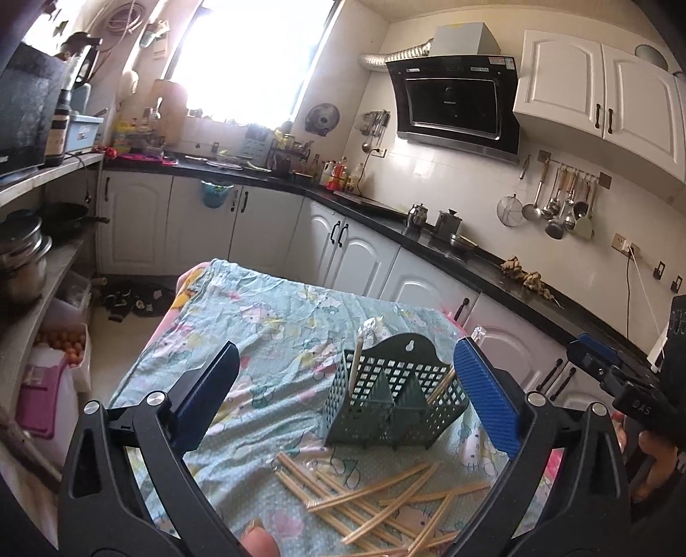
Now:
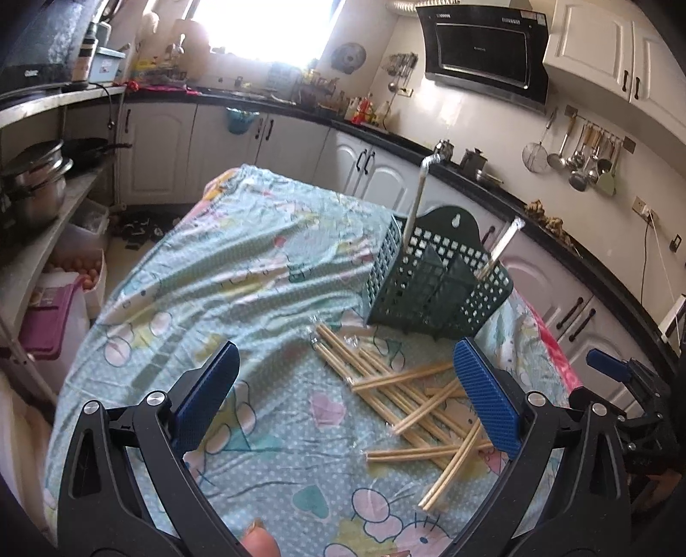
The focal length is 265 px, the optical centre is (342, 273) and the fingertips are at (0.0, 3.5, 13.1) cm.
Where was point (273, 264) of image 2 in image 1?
[237, 389]
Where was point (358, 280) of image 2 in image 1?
[319, 398]
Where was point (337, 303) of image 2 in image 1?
[297, 427]
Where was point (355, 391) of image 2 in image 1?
[311, 511]
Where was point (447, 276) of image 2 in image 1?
[396, 408]
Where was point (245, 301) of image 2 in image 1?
[213, 432]
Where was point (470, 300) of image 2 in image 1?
[424, 419]
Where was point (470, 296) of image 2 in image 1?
[424, 417]
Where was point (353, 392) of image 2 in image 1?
[310, 511]
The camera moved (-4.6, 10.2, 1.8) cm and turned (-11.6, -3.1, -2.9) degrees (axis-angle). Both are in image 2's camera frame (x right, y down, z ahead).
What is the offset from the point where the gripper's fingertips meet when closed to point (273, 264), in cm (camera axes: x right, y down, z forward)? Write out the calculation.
In image 1: (237, 389)
Lens distortion: too large to triangulate
Depth by eye ≈ 35.4 cm
Right of the camera ≈ -9.5 cm
Down from the camera ≈ -1.2 cm
Offset = (right, down, depth) − fingertips = (-9.5, -1.2, 35.4) − (0.0, 3.5, 13.1) = (-9.5, -4.7, 22.3) cm
Between the fingers? no
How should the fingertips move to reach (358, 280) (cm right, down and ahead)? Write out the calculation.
In image 1: (319, 398)
Lens distortion: too large to triangulate
Depth by eye ≈ 38.7 cm
Right of the camera = (x − centre x) × depth / focal length = (358 − 342) × 38.7 / 265 = 2.3 cm
Down from the camera = (y − centre y) × depth / focal length = (280 − 273) × 38.7 / 265 = 1.0 cm
Offset = (right, down, depth) − fingertips = (2.3, 1.0, 38.7) − (0.0, 3.5, 13.1) = (2.3, -2.5, 25.6) cm
Between the fingers? no
